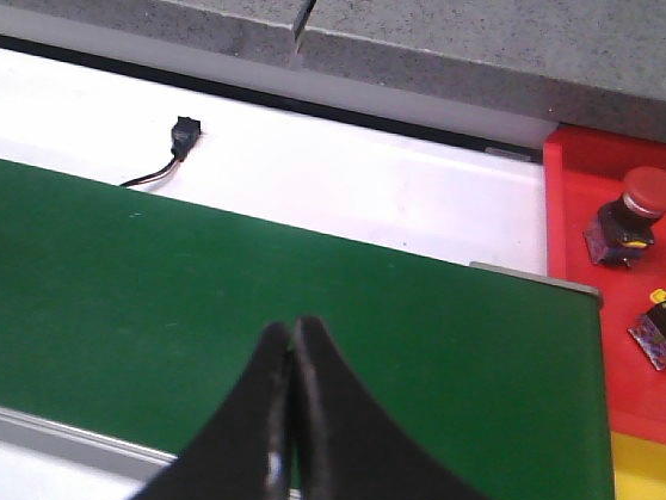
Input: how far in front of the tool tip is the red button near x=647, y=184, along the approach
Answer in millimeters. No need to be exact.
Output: about 276 millimetres
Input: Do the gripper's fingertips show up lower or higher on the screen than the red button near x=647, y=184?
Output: lower
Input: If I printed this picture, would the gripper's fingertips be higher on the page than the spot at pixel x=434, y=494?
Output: yes
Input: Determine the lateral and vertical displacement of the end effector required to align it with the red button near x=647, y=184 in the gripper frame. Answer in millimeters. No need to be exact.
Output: 233 millimetres right and 53 millimetres down
